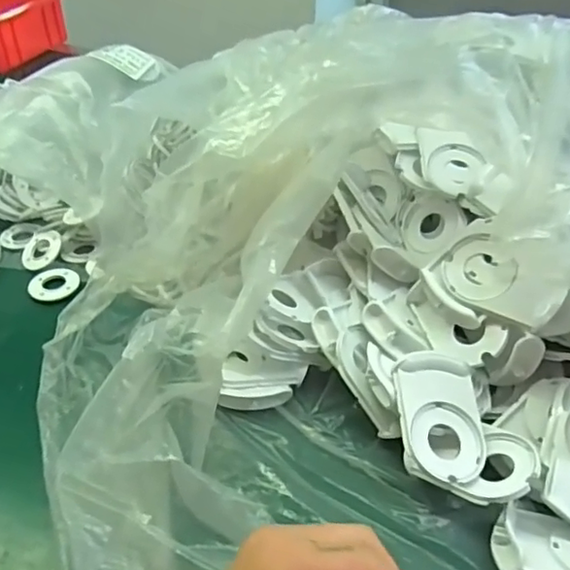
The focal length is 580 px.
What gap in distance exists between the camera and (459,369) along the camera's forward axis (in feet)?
1.303

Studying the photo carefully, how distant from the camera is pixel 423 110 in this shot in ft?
1.291

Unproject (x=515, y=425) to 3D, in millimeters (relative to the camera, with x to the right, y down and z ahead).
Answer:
(159, 97, 403)

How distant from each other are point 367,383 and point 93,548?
0.203 m

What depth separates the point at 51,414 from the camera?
427 mm

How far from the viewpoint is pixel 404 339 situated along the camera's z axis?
421 millimetres

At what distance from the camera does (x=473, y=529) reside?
0.370m

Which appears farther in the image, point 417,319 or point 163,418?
point 417,319

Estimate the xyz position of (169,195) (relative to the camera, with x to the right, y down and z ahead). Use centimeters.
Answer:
(-9.1, -7.1, 45.8)

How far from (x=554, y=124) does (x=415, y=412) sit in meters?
0.242

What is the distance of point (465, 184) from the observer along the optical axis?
0.469 metres

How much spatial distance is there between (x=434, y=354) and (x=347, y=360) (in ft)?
0.203

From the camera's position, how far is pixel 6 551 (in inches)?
14.31

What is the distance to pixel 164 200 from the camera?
18.06 inches

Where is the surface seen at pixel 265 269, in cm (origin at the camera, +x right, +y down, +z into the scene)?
(-1.3, -1.1, 39.9)

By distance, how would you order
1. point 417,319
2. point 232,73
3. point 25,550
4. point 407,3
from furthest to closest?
point 407,3, point 232,73, point 417,319, point 25,550

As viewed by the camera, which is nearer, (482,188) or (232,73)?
(482,188)

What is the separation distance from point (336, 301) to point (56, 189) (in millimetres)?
287

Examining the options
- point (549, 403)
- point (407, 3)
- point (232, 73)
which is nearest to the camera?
point (549, 403)

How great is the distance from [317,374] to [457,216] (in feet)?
0.571

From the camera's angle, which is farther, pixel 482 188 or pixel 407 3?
pixel 407 3

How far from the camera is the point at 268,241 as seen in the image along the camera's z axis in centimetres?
41.1

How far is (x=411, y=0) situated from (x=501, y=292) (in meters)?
1.344
